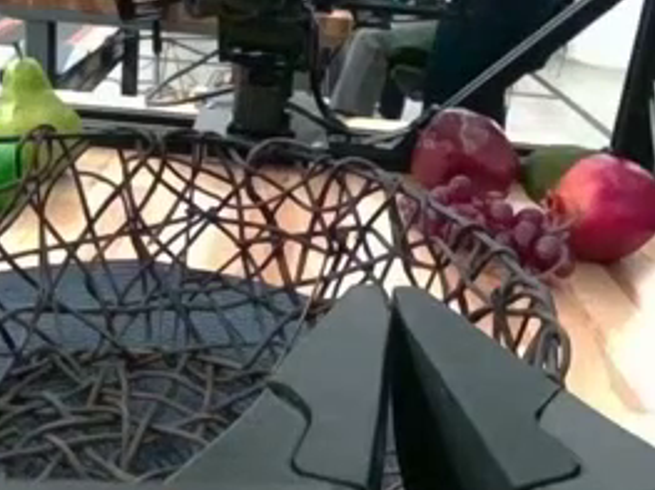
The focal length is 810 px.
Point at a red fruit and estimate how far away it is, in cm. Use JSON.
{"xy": [606, 200], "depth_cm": 58.7}
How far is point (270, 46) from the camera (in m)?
0.722
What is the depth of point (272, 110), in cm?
75.0
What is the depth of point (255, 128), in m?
0.754
